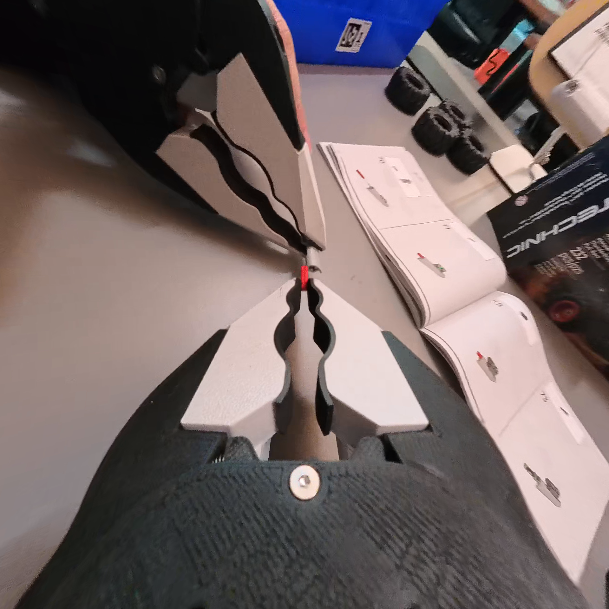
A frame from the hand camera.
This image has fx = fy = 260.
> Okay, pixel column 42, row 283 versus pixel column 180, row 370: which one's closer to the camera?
Pixel column 180, row 370.
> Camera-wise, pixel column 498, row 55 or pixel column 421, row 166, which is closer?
Pixel column 421, row 166.
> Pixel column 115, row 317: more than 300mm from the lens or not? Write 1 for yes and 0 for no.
0
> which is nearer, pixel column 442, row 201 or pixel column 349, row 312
Pixel column 349, row 312.
